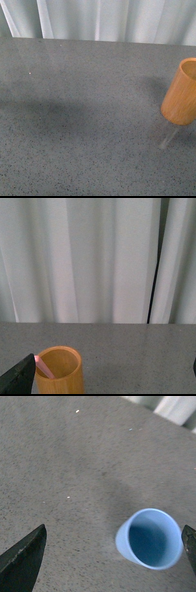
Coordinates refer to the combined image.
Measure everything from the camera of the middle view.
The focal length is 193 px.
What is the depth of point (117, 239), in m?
0.52
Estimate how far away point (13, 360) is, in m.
0.50
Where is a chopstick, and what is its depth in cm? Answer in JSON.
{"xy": [43, 367], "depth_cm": 23.7}
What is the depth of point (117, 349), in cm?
53.3
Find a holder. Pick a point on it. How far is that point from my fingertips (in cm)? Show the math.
Where the fingertips would meet: pixel (110, 359), depth ≈ 10.0 cm
Holder: pixel (59, 389), depth ≈ 28.3 cm
Ahead = object depth − fingertip depth = 28.3 − 10.0 = 18.3 cm
Right of the fingertips ≈ -6.0 cm
Down from the fingertips ≈ 8.6 cm
Total distance = √(ahead² + right² + down²) = √(18.3² + (-6.0)² + 8.6²) = 21.1 cm
